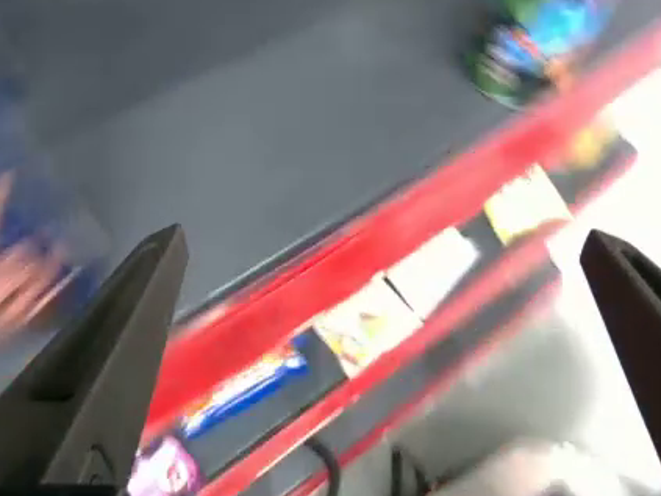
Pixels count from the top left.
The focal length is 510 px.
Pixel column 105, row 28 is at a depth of 35.3 cm.
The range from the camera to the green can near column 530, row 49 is 31.3 cm.
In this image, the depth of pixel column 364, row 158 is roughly 28.8 cm.
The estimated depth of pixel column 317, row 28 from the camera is 35.1 cm.
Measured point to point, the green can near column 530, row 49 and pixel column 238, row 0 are 20.2 cm apart.
